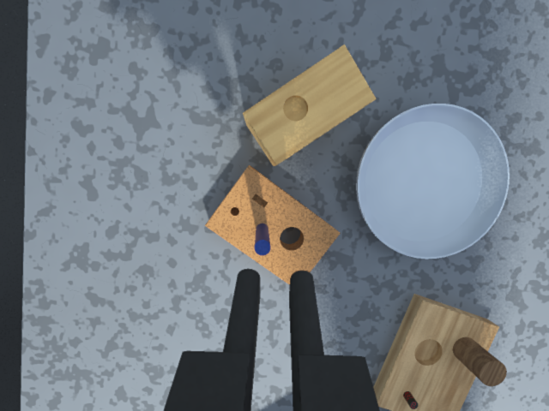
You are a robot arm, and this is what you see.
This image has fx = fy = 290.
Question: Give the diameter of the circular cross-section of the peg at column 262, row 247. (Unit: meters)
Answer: About 0.009 metres

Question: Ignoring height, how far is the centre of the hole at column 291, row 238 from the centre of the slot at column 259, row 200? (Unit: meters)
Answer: About 0.036 metres

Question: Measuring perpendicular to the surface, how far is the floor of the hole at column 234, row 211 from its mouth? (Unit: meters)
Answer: About 0.009 metres

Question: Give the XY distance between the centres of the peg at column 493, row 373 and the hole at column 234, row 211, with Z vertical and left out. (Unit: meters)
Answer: About 0.214 metres

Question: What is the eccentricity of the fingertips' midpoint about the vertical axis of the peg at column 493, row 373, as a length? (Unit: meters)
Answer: About 0.182 metres

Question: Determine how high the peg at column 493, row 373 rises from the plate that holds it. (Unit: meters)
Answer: About 0.029 metres

